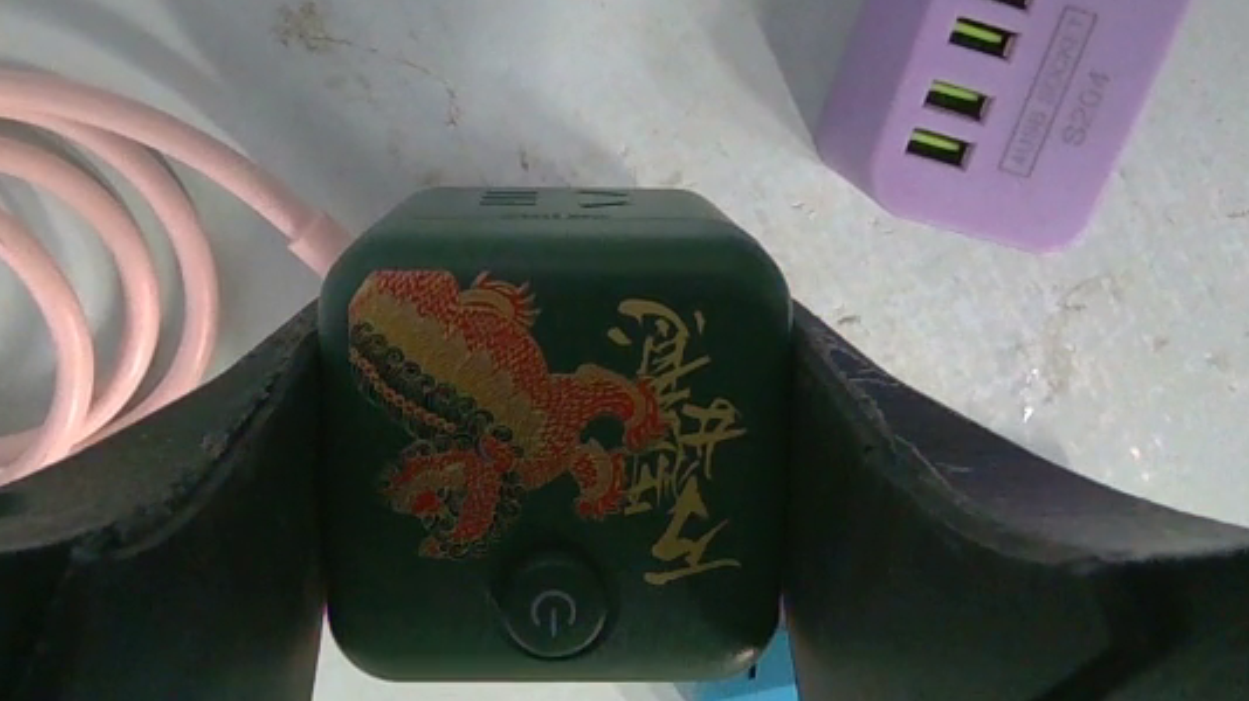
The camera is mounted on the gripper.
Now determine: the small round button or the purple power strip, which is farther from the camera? the purple power strip
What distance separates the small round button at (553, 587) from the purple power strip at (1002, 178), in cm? 12.5 cm
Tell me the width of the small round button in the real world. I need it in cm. 1.2 cm
